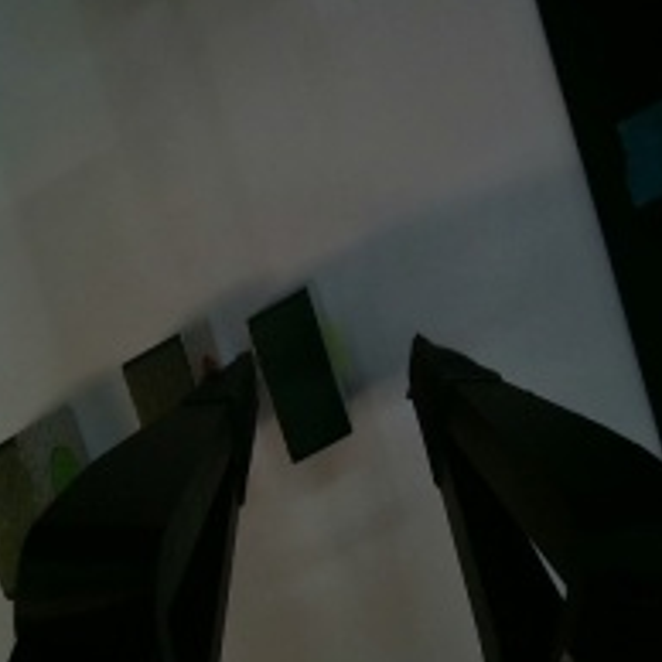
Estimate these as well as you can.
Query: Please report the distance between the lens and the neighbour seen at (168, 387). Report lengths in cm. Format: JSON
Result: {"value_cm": 19.2}
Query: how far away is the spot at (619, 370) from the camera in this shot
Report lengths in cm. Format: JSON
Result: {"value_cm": 19.3}
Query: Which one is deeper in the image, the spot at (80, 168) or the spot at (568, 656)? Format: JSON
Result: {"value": "spot at (80, 168)"}
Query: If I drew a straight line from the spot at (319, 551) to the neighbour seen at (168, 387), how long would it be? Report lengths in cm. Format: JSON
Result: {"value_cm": 7.2}
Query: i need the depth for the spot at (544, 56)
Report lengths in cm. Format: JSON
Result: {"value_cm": 18.3}
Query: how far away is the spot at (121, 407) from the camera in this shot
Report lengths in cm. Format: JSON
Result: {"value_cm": 19.5}
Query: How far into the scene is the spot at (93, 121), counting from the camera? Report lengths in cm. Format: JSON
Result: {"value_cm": 18.7}
